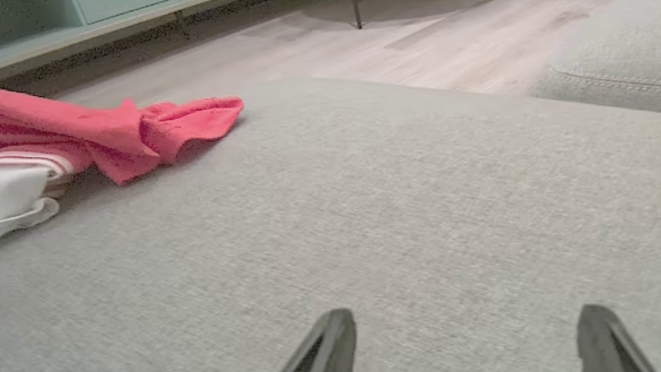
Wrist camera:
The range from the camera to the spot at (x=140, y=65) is 2.21 m.
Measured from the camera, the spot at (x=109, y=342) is 0.23 m away.
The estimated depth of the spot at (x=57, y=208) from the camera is 0.35 m.
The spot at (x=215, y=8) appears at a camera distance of 2.71 m.
